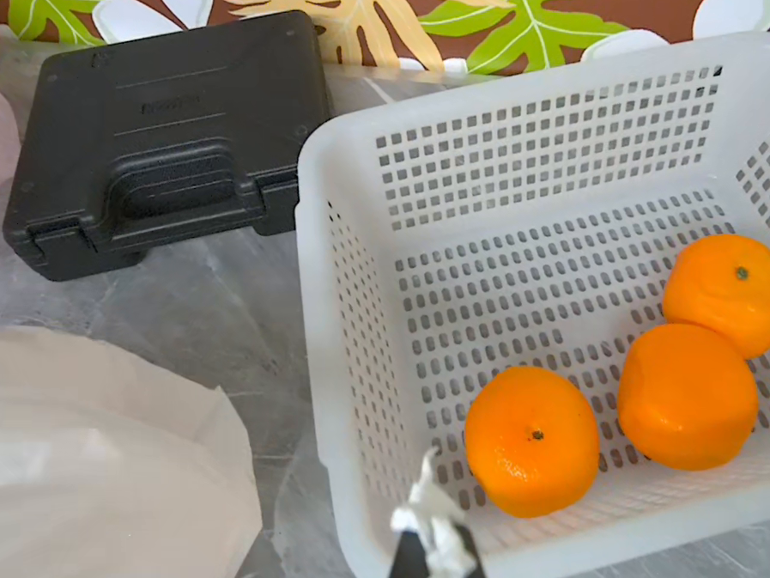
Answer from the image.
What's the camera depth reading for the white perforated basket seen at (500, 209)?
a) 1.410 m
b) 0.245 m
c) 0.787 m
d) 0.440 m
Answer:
d)
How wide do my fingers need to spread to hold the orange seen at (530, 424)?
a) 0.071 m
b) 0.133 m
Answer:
a)
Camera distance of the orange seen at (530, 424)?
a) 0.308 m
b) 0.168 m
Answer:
a)
